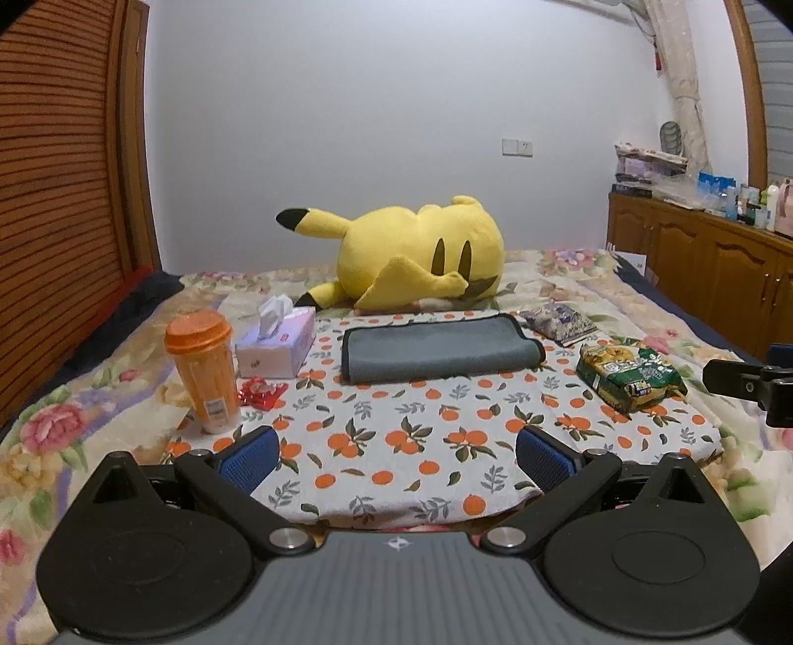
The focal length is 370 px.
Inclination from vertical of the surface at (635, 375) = 84°
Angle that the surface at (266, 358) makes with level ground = 87°
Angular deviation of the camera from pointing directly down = 68°
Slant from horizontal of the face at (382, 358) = 4°
